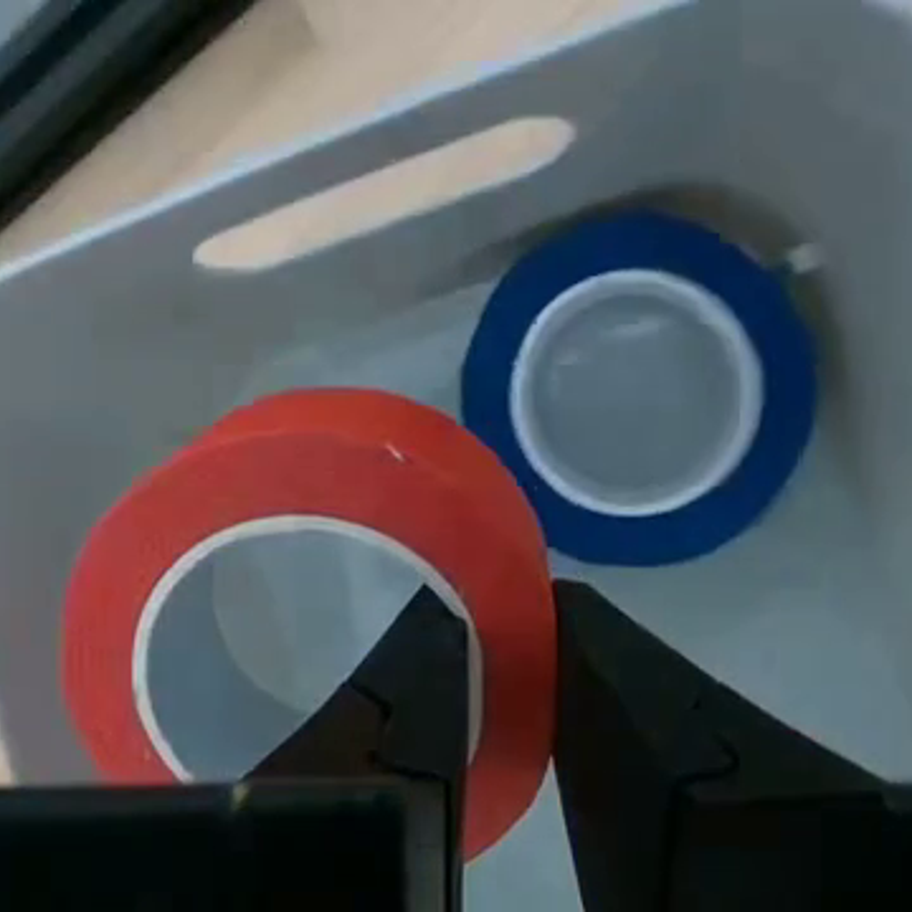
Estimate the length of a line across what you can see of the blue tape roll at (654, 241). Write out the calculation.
Real span ≈ 5.9 cm
Edges: (546, 243), (746, 527)
Apparent span = √((746 - 546)² + (527 - 243)²) = 347 px
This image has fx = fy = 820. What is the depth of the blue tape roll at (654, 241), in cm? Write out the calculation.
Depth = focal length · real span / apparent span = 820 · 5.9 / 347 = 13.9 cm
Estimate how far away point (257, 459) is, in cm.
8.7
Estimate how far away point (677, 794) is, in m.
0.061
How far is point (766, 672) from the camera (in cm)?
16.4
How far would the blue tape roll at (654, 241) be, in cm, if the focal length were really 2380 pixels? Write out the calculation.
Depth = focal length · real span / apparent span = 2380 · 5.9 / 347 = 40.5 cm
